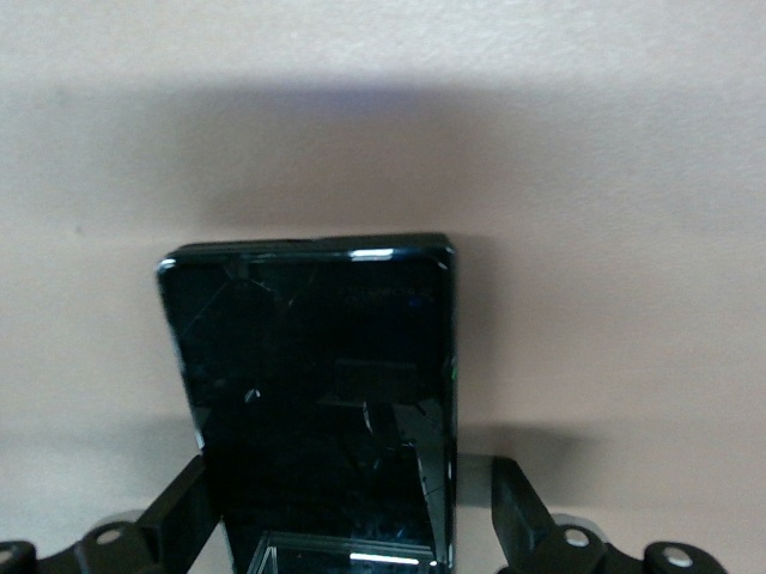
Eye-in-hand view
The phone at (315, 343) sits 0.072 meters from the gripper's fingertips.
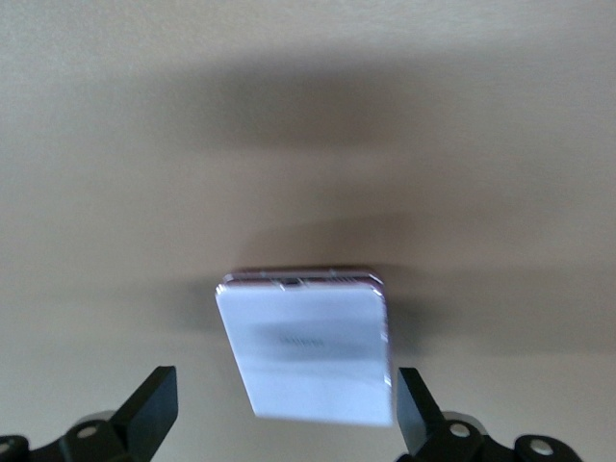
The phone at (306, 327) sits 0.025 meters from the gripper's fingertips.
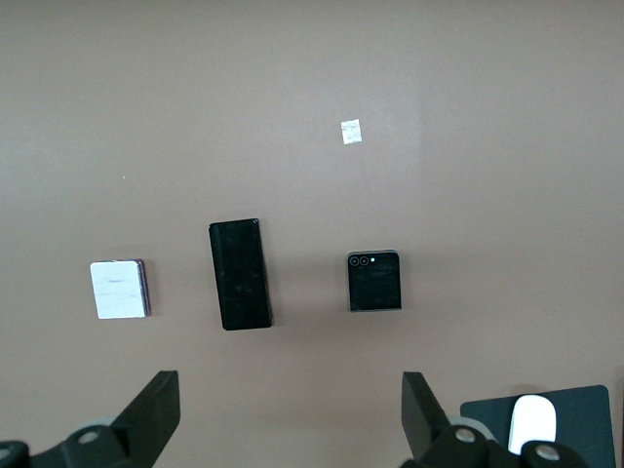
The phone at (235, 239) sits 0.385 meters from the gripper's fingertips.
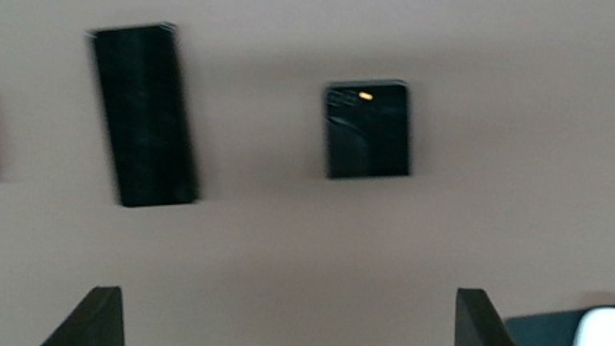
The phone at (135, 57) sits 0.349 meters from the gripper's fingertips.
